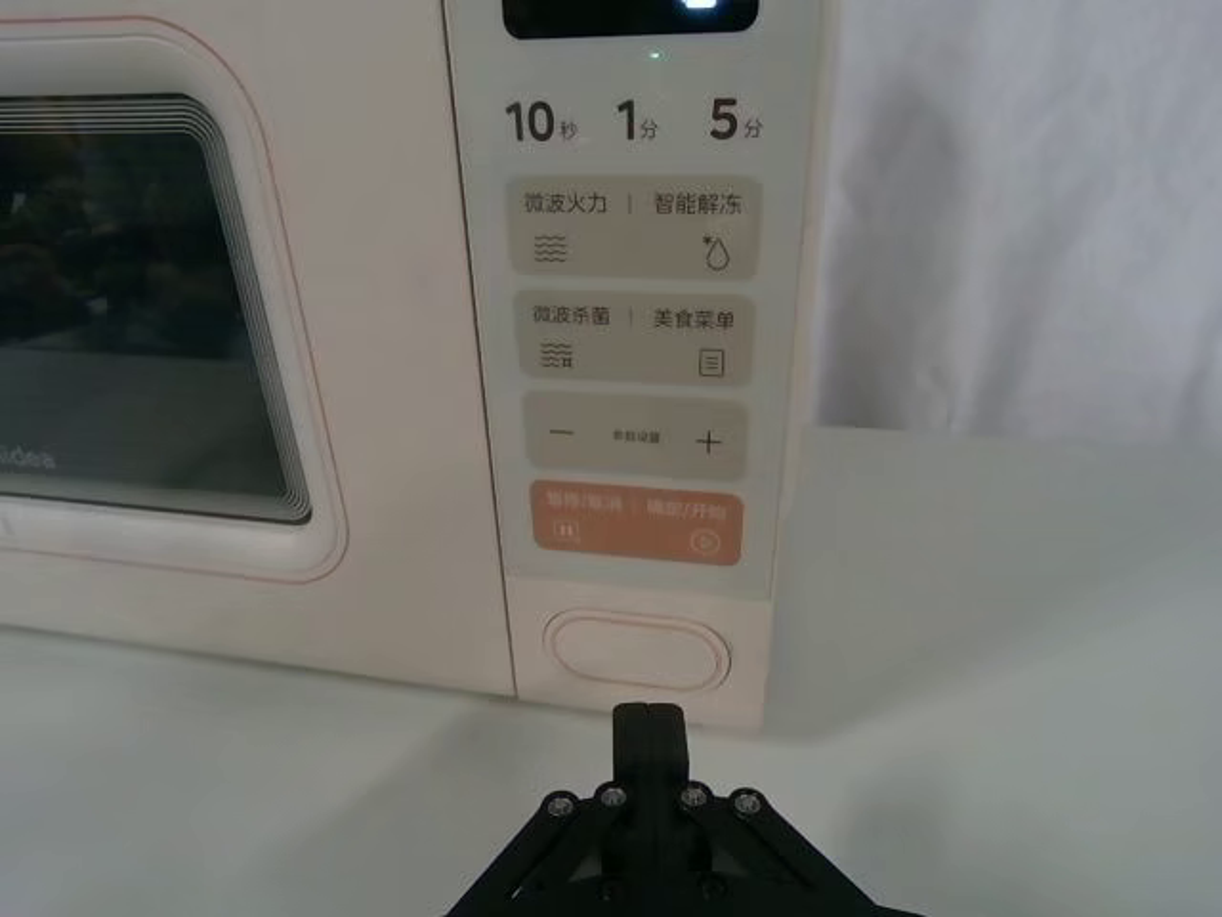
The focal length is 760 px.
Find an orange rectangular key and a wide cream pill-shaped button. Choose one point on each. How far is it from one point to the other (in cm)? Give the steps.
Orange rectangular key: pixel (644, 526), depth ≈ 21.0 cm
Wide cream pill-shaped button: pixel (640, 652), depth ≈ 23.2 cm
Difference in the image plane ≈ 4.1 cm
Depth difference = 23.2 - 21.0 = 2.2 cm
Total distance = √(difference in the image plane² + depth difference²) = √(4.1² + 2.2²) = 4.7 cm
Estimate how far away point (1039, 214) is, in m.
0.464
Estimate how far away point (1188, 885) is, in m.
0.207
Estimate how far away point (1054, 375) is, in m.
0.502
